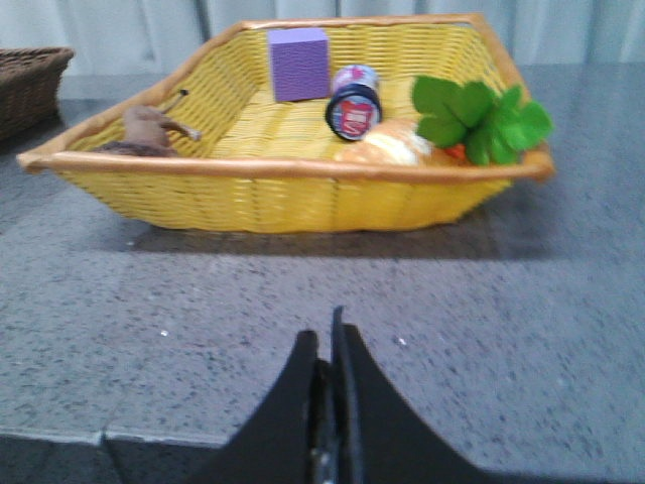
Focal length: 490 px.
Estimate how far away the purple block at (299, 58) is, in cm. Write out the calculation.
Real span ≈ 7.7 cm
Endpoints: (297, 28), (303, 99)
Span in pixels = √((303 − 297)² + (99 − 28)²) = 71 px
Distance = focal length × real span ÷ span in pixels = 490 × 7.7 ÷ 71 = 53.1 cm
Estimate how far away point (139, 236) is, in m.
0.33
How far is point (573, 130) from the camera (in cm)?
45.8
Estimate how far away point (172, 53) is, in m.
0.75
